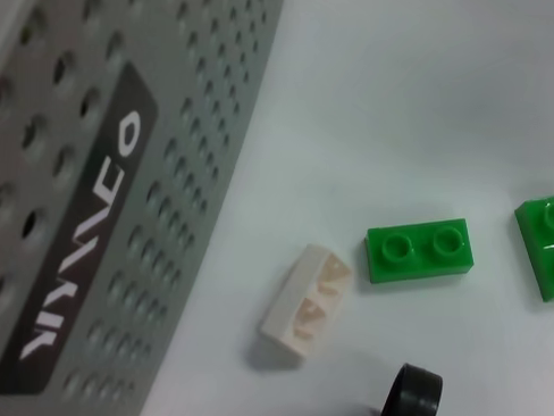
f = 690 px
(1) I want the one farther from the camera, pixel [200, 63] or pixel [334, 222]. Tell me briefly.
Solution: I think pixel [334, 222].
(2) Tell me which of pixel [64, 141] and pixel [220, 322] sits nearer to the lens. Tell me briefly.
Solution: Pixel [64, 141] is nearer.
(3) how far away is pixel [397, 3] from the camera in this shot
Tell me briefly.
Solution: Estimated at 0.251 m.
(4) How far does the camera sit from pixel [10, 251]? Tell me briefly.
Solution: It's about 0.100 m away.
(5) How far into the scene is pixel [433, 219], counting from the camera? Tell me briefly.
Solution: Approximately 0.226 m.
